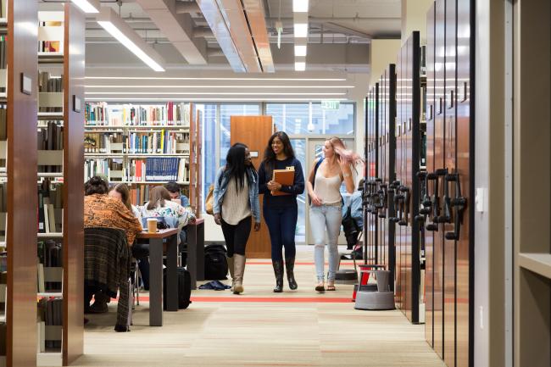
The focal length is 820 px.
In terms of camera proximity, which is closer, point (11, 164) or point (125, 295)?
point (11, 164)

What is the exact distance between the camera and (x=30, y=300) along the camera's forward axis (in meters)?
4.23

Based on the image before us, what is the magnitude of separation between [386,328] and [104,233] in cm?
221

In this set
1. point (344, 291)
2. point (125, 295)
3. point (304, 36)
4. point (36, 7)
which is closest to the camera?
point (36, 7)

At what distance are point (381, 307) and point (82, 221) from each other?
2.99 m

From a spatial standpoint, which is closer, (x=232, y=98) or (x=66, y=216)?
(x=66, y=216)

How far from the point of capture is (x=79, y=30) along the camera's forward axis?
515 centimetres

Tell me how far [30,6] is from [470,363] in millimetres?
2876

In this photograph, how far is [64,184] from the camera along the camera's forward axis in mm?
4930

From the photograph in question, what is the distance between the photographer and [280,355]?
5.20 m

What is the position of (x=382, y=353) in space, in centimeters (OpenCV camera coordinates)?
(69, 109, 529)

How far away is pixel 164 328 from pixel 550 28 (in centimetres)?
392

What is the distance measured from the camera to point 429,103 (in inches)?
211

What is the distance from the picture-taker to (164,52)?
15047 millimetres

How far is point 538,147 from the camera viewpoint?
338cm

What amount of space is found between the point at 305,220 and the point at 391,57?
445 cm

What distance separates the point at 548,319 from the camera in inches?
131

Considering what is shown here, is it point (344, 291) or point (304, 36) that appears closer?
point (344, 291)

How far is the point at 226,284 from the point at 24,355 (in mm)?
5227

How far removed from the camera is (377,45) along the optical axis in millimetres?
13500

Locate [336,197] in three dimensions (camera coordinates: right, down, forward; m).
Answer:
(0.61, 0.14, 8.27)

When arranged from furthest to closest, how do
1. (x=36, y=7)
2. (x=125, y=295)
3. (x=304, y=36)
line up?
(x=304, y=36) > (x=125, y=295) > (x=36, y=7)

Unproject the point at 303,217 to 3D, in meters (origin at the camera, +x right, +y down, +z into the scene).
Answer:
(0.56, 0.69, 16.78)
